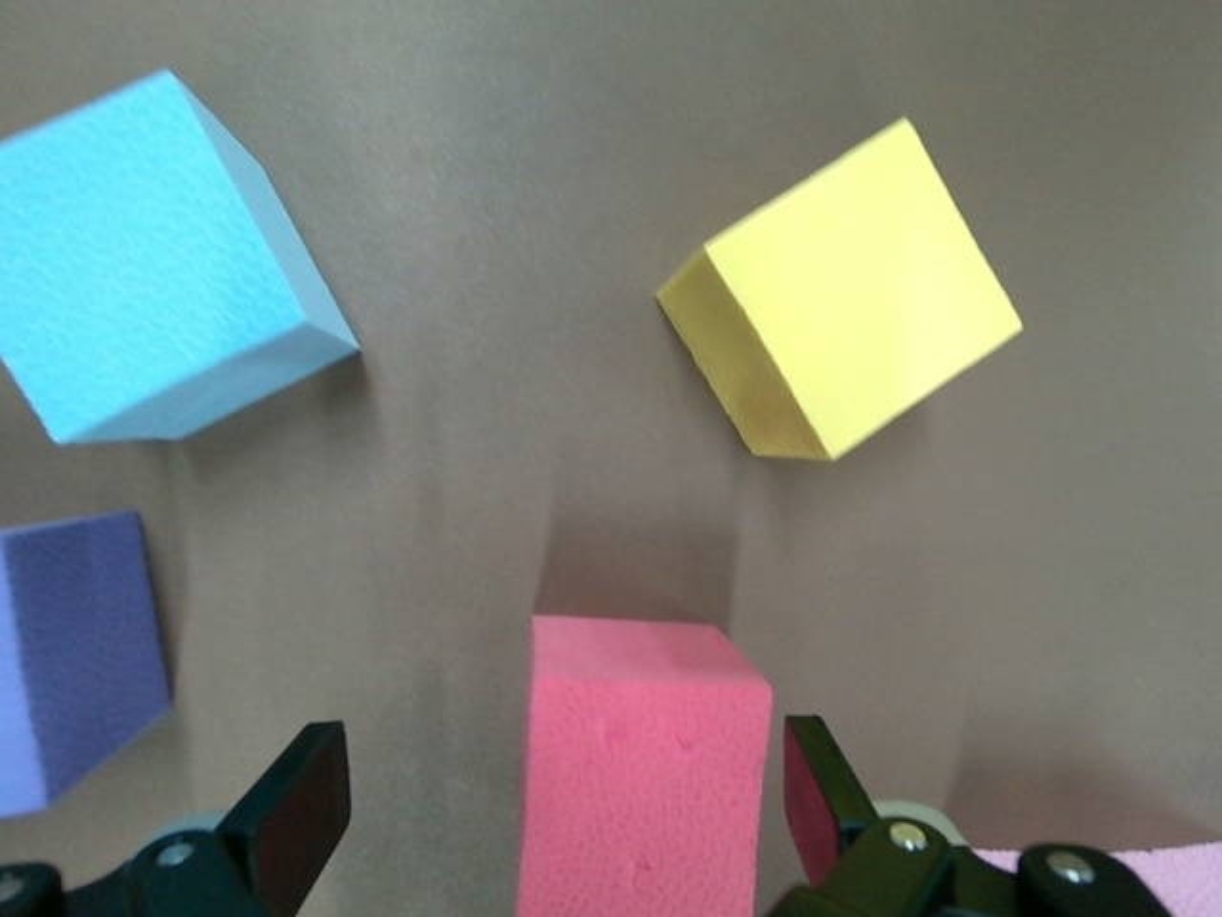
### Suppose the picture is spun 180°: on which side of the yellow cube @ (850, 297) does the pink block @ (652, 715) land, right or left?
Right

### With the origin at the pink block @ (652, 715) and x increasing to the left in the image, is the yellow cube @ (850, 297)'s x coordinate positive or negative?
Negative

